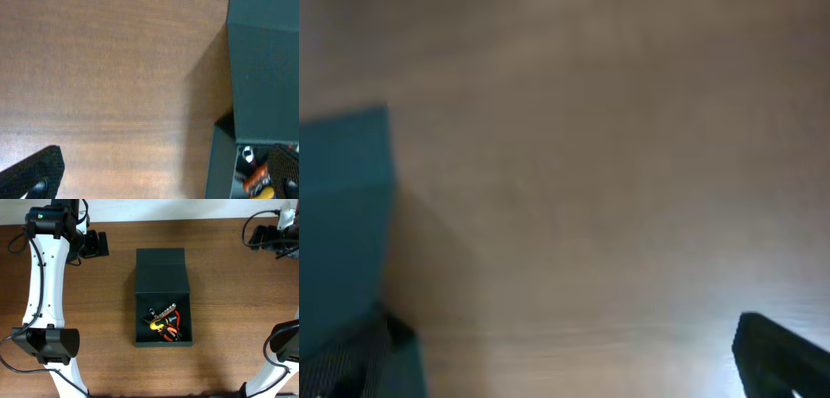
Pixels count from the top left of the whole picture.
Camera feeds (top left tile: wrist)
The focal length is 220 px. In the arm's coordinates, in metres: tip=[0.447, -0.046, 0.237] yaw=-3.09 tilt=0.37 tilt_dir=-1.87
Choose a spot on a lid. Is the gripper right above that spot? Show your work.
Lid: at (290, 85)
Going straight down, the gripper lands at: (145, 84)
Error right in the image: about 0.215 m
Error up in the image: about 0.001 m
Image right, in the arm's axes = (cos(yaw), sin(yaw)) = (cos(-3.09), sin(-3.09)) = (-0.999, -0.052)
Image up, in the arm's axes = (-sin(yaw), cos(yaw)) = (0.052, -0.999)
Move = error right * image right + error up * image up = 0.215 * (-0.999, -0.052) + 0.001 * (0.052, -0.999) = (-0.215, -0.012) m
New position = tip + move = (0.447, -0.046) + (-0.215, -0.012) = (0.232, -0.058) m
Distance to move = sqrt((-0.215)^2 + (-0.012)^2) = 0.215 m
Lined up (within 0.02 m)? 0.215 >= 0.02, so no
